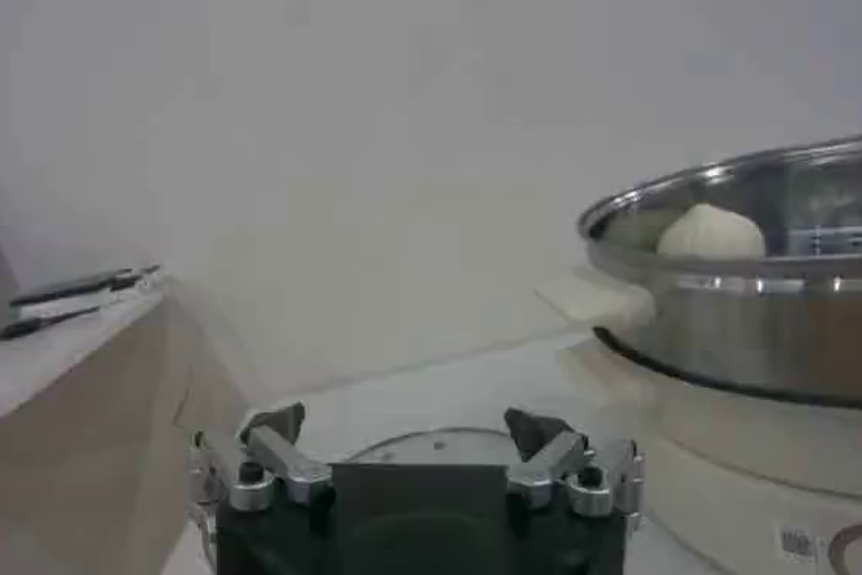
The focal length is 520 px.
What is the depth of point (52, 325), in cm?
61.9
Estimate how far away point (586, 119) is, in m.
0.626
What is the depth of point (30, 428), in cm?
82.6
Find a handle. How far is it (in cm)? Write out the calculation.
Pixel: (594, 300)
Edges: (549, 283), (645, 322)
Span in the image = √((645 - 549)² + (322 - 283)²) = 104 px
Actual span ≈ 6.6 cm
Distance = focal length × actual span / span in the image = 520 × 6.6 / 104 = 33.0 cm
